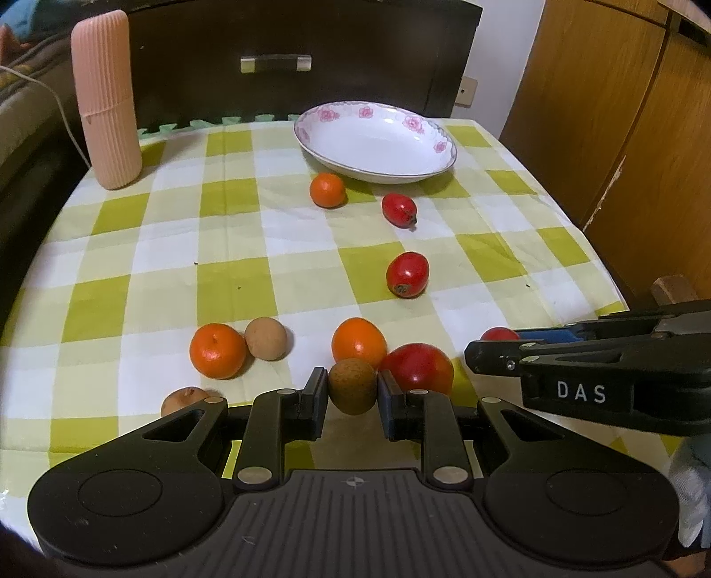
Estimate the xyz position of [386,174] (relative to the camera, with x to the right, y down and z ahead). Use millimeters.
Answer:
(29, -115, 287)

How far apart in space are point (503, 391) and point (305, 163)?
29.2cm

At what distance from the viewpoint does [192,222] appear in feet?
0.85

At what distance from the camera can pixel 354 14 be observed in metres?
0.31

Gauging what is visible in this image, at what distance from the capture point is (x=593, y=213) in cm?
64.1

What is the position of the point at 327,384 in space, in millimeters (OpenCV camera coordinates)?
(-13, 38, 147)

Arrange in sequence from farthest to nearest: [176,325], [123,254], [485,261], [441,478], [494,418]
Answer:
[485,261] → [123,254] → [176,325] → [494,418] → [441,478]

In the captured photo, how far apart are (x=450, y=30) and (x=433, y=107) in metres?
0.13

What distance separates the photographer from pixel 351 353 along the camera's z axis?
186 millimetres

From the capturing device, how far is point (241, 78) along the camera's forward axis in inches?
13.69

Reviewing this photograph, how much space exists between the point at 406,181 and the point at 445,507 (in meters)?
0.31

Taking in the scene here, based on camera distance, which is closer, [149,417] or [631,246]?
[149,417]

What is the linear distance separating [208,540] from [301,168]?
0.34m

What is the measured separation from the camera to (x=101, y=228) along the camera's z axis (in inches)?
9.32

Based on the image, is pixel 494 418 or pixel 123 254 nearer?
pixel 494 418

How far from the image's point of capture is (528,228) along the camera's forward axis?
1.065 ft

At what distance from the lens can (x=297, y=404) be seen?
0.11m

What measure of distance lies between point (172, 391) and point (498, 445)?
0.576 feet

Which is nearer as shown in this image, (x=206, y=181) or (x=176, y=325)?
(x=176, y=325)

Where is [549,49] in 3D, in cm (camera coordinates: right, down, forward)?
(54.7, -70.7, 61.1)

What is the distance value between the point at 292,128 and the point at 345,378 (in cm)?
35.8

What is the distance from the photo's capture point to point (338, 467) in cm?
16.4

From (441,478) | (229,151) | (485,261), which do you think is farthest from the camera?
(229,151)
